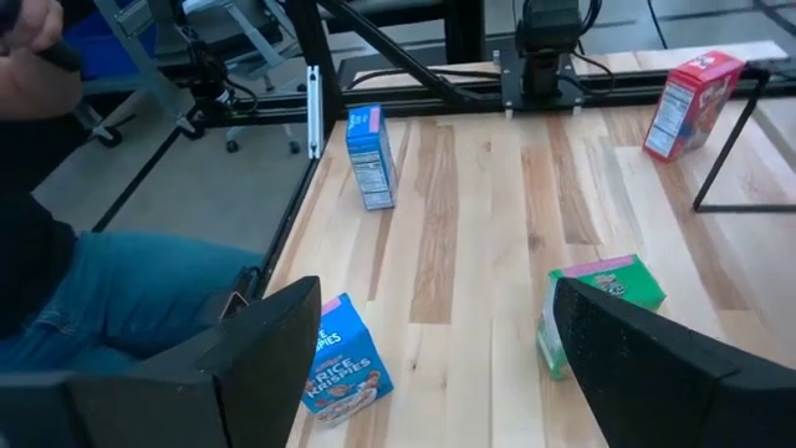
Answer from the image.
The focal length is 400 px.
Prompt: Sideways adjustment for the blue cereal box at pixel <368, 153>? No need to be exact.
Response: left: 55 mm

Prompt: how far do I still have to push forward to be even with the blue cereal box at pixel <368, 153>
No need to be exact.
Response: around 405 mm

